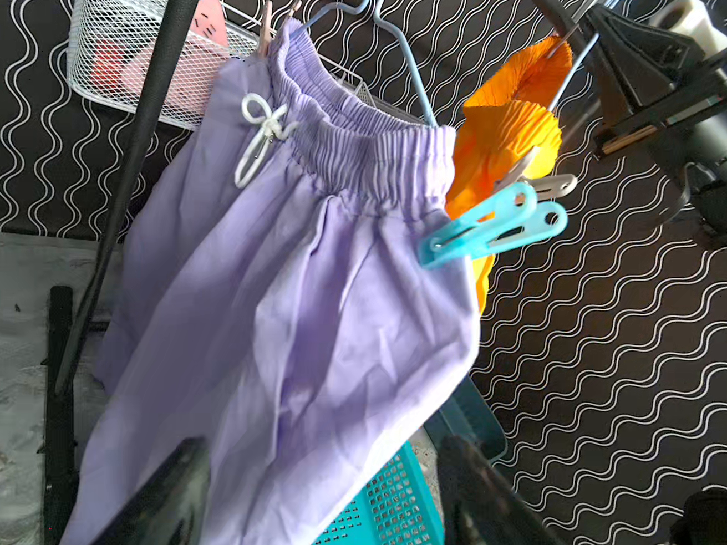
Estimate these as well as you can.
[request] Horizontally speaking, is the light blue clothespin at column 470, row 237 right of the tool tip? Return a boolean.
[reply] true
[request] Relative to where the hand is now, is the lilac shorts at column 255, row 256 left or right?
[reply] left
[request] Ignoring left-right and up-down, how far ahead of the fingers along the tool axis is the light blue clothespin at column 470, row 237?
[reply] roughly 4.6 inches
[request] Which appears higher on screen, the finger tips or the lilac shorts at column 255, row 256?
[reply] the lilac shorts at column 255, row 256
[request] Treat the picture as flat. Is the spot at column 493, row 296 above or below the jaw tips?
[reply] above
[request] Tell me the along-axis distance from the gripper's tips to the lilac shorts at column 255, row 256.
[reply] roughly 6.3 inches
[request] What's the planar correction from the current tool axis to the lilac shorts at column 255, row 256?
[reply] 1.9 inches left and 1.1 inches down
